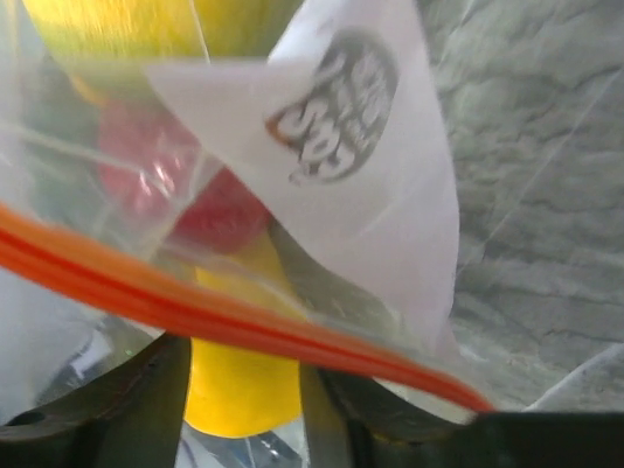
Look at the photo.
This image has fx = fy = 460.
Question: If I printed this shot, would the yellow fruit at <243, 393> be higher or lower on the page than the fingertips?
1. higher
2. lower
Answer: 2.

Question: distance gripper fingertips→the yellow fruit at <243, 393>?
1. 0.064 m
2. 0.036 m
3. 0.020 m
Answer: 2.

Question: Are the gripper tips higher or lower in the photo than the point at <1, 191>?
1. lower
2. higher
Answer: 1.

